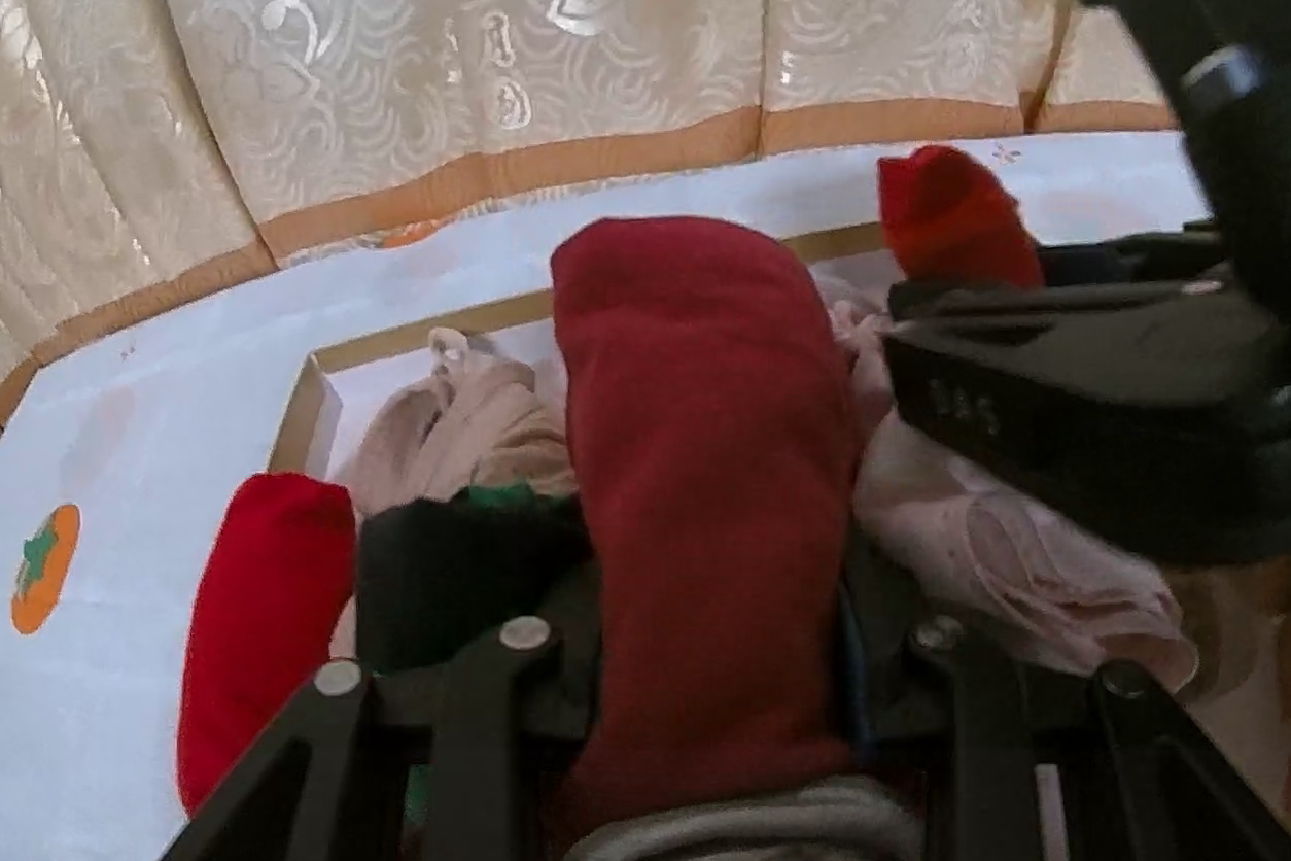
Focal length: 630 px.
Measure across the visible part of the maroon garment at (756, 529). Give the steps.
Real size ≈ 4.0 cm
Endpoints: (589, 530), (847, 529)
Size in the image = √((847 − 589)² + (530 − 529)²) = 258 px
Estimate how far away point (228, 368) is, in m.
0.265
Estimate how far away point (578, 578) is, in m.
0.091
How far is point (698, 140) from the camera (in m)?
0.340
